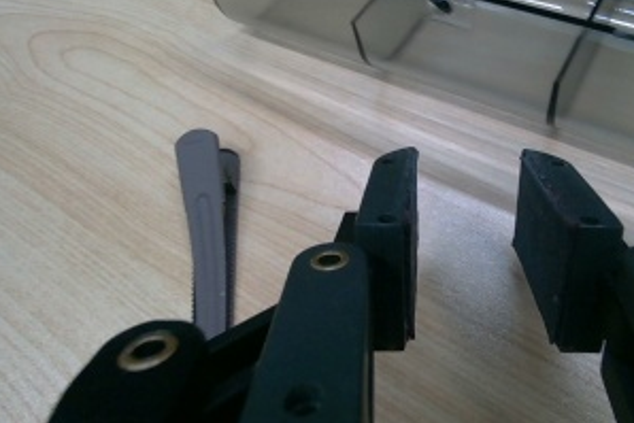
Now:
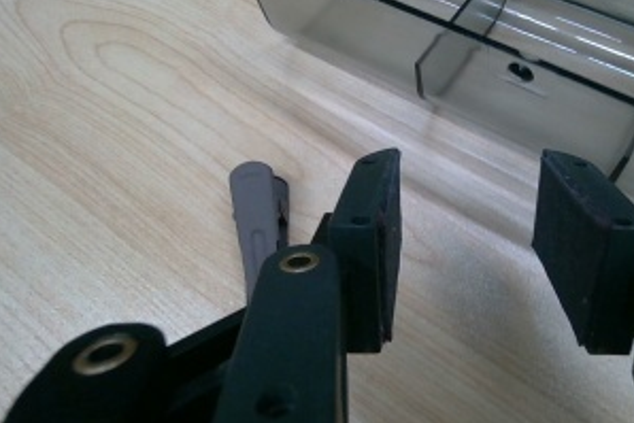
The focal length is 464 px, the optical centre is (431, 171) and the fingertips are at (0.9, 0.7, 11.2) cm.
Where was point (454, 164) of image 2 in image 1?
[403, 125]
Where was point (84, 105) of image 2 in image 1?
[46, 104]
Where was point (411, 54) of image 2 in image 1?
[348, 14]
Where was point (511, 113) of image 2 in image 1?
[457, 72]
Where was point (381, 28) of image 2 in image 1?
[327, 1]
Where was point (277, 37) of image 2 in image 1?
[234, 28]
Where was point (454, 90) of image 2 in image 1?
[403, 56]
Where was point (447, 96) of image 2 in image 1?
[396, 61]
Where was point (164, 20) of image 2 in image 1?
[127, 23]
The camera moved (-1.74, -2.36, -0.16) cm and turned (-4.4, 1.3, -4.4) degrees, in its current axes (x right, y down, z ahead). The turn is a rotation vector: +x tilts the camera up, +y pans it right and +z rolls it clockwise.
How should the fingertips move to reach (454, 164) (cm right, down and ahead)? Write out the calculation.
Match in image 1: (403, 125)
Lens distortion: small
Corrected for the turn = (403, 125) rotated by (4.4, -1.3, 4.4) degrees = (397, 86)
Shift in y = 86 - 164 = -78 px
Pixels from centre = 86 - 171 = -85 px
Depth = (focal length · move down - pixels from centre · move ahead) / shift = (464 · (-2.36) - (-85) · (-0.16)) / (-78) = (-1095.04 - 13.6) / (-78) = -1108.64 / (-78) = 14.2 cm
Right of the camera = (x - centre x) · depth / focal length = (454 - 431) · 14.2 / 464 = 0.7 cm
Down from the camera = (y - centre y) · depth / focal length = (164 - 171) · 14.2 / 464 = -0.2 cm
From the fingertips = (right, down, depth) - fingertips = (0.7, -0.2, 14.2) - (0.9, 0.7, 11.2) = (-0.2, -0.9, 3.0) cm
Would the fingertips close on that exact spot? no
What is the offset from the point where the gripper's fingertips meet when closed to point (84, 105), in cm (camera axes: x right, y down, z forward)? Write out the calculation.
Match in image 1: (46, 104)
Lens distortion: small
Corrected for the turn = (46, 104) rotated by (4.4, -1.3, 4.4) degrees = (29, 34)
Shift in y = 34 - 105 = -71 px
Pixels from centre = 34 - 171 = -137 px
Depth = (focal length · move down - pixels from centre · move ahead) / shift = (464 · (-2.36) - (-137) · (-0.16)) / (-71) = (-1095.04 - 21.92) / (-71) = -1116.96 / (-71) = 15.7 cm
Right of the camera ≈ -11.9 cm
Down from the camera ≈ -2.3 cm
From the fingertips = (right, down, depth) - fingertips = (-11.9, -2.3, 15.7) - (0.9, 0.7, 11.2) = (-12.8, -3.0, 4.5) cm
Would the fingertips close on that exact spot? no
